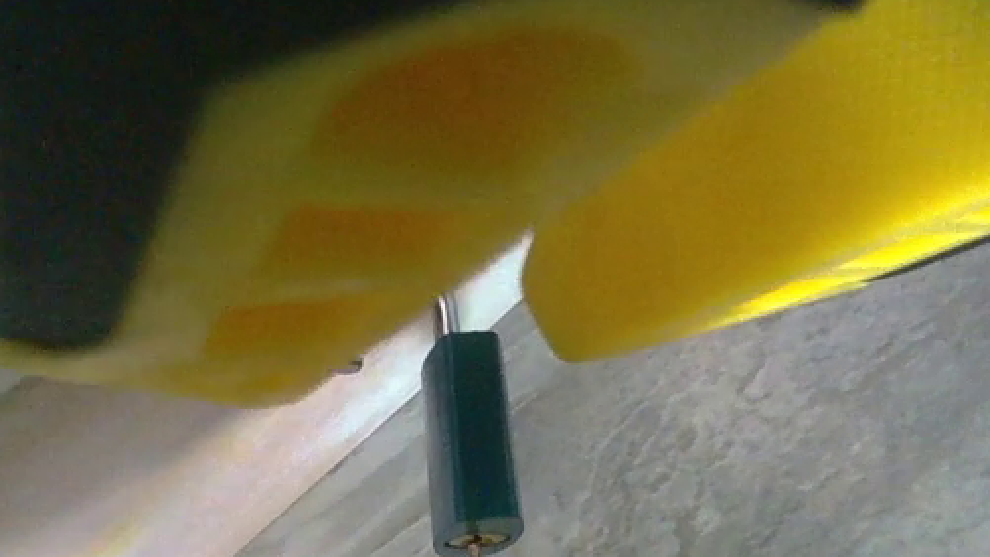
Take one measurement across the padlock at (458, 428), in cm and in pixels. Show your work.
Physical size ≈ 1.0 cm
Edges: (427, 432), (507, 422)
Size in pixels = √((507 - 427)² + (432 - 422)²) = 81 px
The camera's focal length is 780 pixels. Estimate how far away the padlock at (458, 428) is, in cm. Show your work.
Distance = focal length × physical size / size in pixels = 780 × 1.0 / 81 = 9.6 cm
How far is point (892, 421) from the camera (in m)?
0.143
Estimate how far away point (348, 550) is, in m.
0.149
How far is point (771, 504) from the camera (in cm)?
13.9
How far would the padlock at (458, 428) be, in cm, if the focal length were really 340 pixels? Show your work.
Distance = focal length × physical size / size in pixels = 340 × 1.0 / 81 = 4.2 cm
